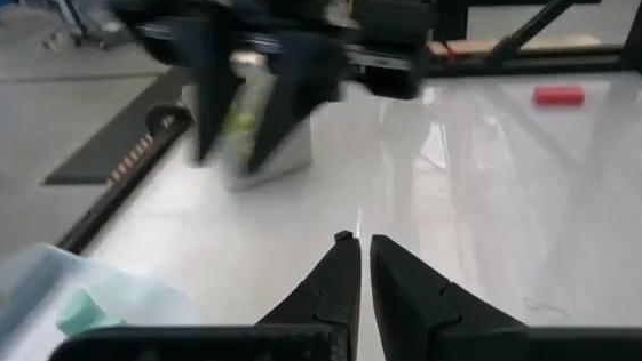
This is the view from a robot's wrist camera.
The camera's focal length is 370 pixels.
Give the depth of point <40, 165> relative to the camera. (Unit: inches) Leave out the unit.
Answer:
98.8
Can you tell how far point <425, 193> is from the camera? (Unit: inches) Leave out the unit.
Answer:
16.6
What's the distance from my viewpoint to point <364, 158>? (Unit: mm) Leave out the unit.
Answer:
493
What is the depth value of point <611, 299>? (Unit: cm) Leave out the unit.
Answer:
29.1
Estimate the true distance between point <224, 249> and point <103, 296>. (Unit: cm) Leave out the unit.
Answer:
12.6
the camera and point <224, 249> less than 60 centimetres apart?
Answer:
yes
